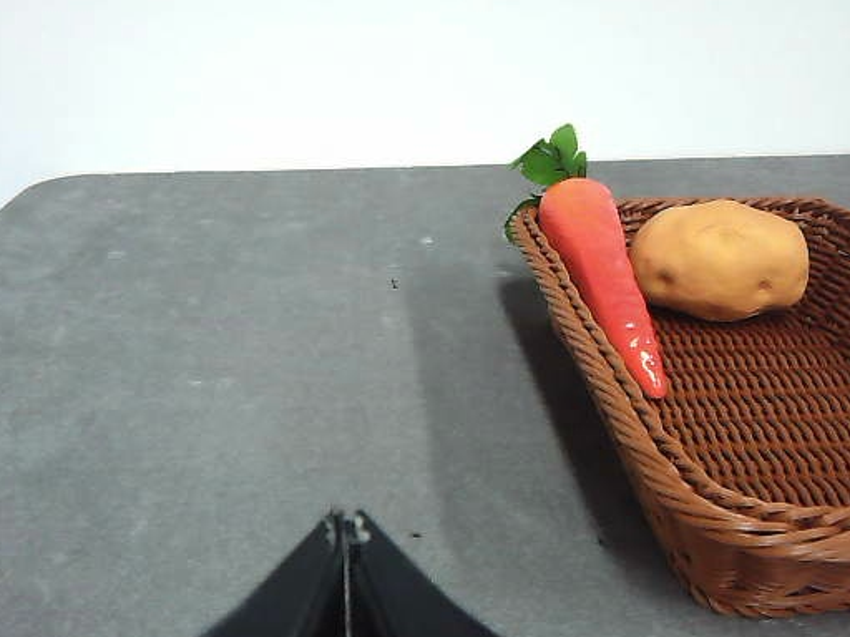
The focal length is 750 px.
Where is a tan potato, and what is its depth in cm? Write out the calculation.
Position in the image: (716, 259)
Opposite edges: (710, 201), (730, 320)
Apparent size = sqrt((730 - 710)^2 + (320 - 201)^2) = 121 px
Real size: about 6.7 cm
Distance = focal length * real size / apparent size = 750 * 6.7 / 121 = 41.5 cm
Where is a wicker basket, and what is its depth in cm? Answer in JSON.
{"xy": [744, 465], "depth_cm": 31.9}
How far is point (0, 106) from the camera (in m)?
0.74
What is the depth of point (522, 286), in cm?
50.1
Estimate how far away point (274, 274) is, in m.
0.53
